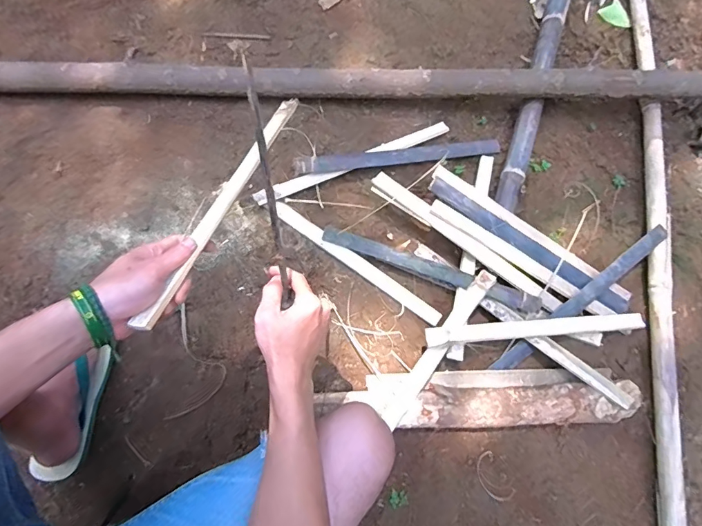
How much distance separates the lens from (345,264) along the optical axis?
83.0 centimetres

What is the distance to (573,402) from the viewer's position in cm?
72.0

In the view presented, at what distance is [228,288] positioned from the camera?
81.0cm

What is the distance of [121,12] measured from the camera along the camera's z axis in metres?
0.993

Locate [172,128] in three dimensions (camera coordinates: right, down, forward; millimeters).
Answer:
(-379, -287, 916)

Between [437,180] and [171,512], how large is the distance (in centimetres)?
65.2

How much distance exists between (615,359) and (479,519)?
1.246ft

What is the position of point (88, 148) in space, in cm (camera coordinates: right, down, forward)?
(-54.5, -23.9, 89.9)

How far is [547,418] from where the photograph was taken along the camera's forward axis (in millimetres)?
720

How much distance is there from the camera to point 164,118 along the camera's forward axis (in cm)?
92.4

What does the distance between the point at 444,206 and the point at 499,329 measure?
248mm

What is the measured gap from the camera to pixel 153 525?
48.5cm

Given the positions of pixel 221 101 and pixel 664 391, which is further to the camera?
pixel 221 101

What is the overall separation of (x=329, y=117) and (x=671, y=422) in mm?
854

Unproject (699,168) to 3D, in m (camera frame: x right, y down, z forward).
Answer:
(0.697, -0.189, 0.847)

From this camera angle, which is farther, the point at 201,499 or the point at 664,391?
the point at 664,391

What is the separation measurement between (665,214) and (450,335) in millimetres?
495

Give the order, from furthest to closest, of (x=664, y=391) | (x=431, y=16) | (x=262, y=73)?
(x=431, y=16) > (x=262, y=73) > (x=664, y=391)

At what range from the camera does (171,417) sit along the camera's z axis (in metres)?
0.762

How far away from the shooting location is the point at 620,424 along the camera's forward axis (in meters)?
0.754

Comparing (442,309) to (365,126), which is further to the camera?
(365,126)

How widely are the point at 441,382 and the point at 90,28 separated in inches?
42.93

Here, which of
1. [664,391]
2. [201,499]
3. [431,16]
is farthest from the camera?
[431,16]
